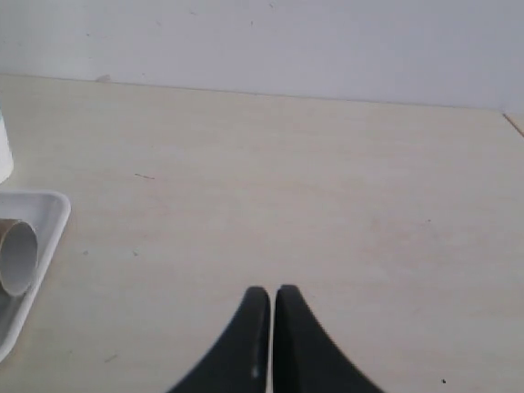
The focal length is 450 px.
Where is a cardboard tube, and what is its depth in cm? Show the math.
Location: (12, 240)
Edge pixels: (12, 219), (12, 296)
Apparent span = 296 − 219 = 77 px
Actual span ≈ 5.2 cm
Depth = focal length × actual span / apparent span = 450 × 5.2 / 77 = 30.4 cm
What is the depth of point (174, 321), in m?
0.32
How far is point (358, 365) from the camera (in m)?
0.30
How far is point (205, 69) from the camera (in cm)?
65.9
